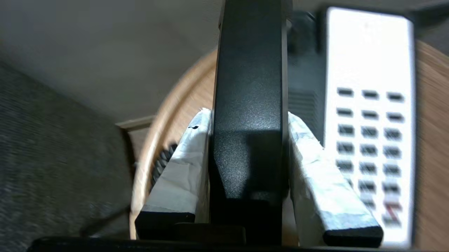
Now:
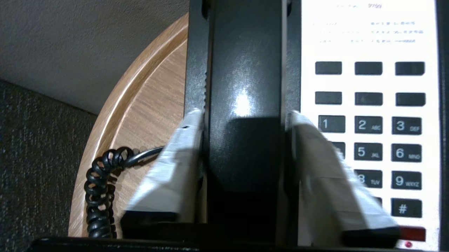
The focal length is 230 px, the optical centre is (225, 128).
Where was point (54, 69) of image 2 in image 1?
[82, 67]
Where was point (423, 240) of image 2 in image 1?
[399, 211]
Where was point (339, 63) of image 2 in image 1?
[351, 89]
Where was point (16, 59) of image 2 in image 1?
[55, 55]
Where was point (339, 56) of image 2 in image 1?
[351, 84]
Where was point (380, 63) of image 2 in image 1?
[376, 92]
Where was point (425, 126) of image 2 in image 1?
[404, 136]
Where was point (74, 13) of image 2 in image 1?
[120, 22]
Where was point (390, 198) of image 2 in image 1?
[380, 183]
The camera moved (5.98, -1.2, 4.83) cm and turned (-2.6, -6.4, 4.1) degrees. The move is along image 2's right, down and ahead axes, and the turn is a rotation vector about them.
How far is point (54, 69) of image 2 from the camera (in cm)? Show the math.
Same point in image 1: (82, 67)
Lens distortion: small
Without the rotation = (82, 67) rotated by (2.6, 6.4, -4.1) degrees = (110, 69)
Shift in x = 110 - 54 = 56 px
Pixels from centre = 110 - 225 = -115 px
Depth = (focal length * move right - pixels from centre * move ahead) / shift = (230 * 5.98 - (-115) * 4.83) / 56 = (1375.4 - (-555.45)) / 56 = 1930.85 / 56 = 34.5 cm
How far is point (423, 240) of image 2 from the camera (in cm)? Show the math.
Same point in image 1: (399, 211)
Lens distortion: small
Without the rotation = (399, 211) rotated by (2.6, 6.4, -4.1) degrees = (446, 192)
Shift in y = 192 - 240 = -48 px
Pixels from centre = 192 - 128 = 64 px
Depth = (focal length * move down - pixels from centre * move ahead) / shift = (230 * (-1.2) - 64 * 4.83) / (-48) = (-276 - 309.12) / (-48) = -585.12 / (-48) = 12.2 cm
